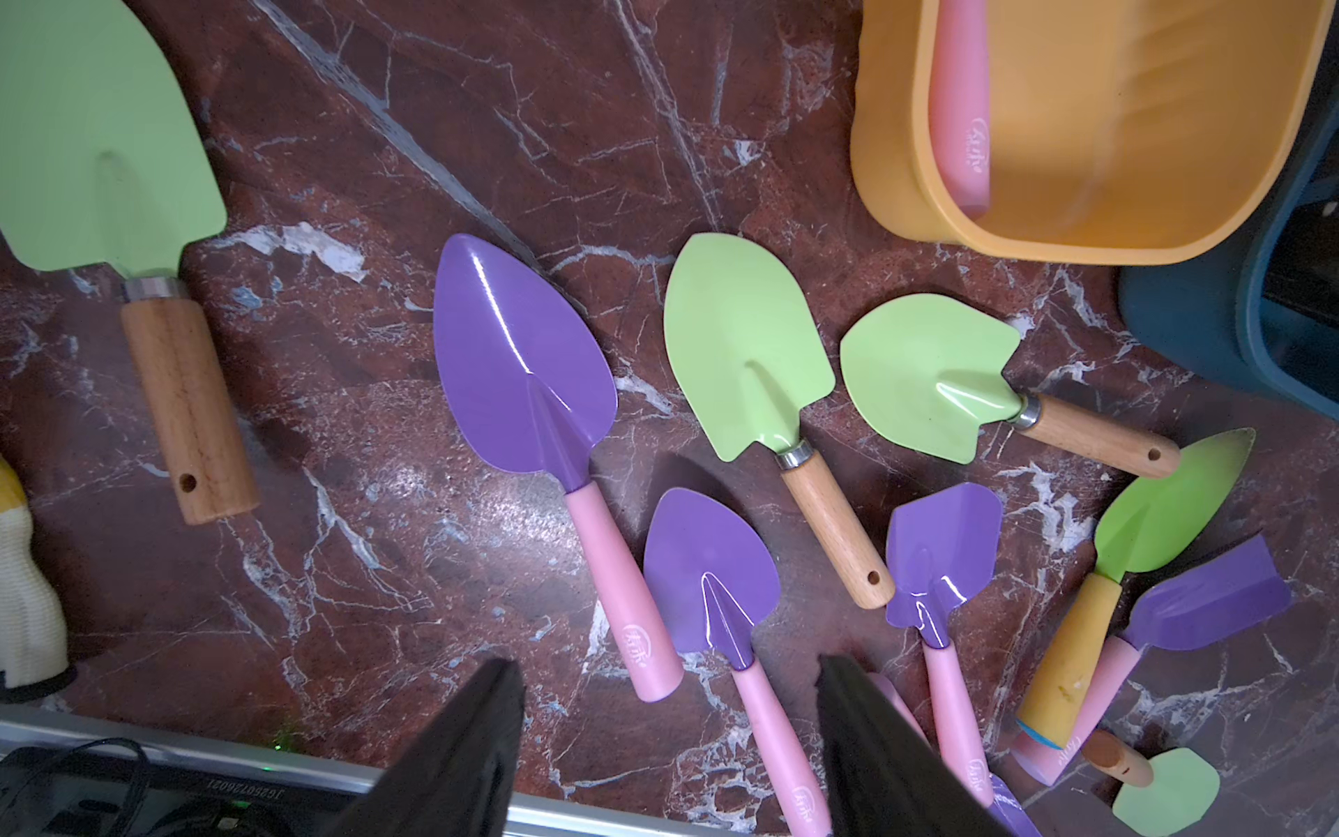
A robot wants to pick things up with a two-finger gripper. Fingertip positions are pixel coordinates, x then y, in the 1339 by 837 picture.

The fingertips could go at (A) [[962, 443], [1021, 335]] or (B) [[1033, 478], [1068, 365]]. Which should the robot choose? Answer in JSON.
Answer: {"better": "B", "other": "misses"}

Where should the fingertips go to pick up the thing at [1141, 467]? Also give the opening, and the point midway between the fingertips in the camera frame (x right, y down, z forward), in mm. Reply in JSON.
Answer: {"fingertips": [[1051, 467], [1088, 389]], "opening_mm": 44, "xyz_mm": [224, 7, 260]}

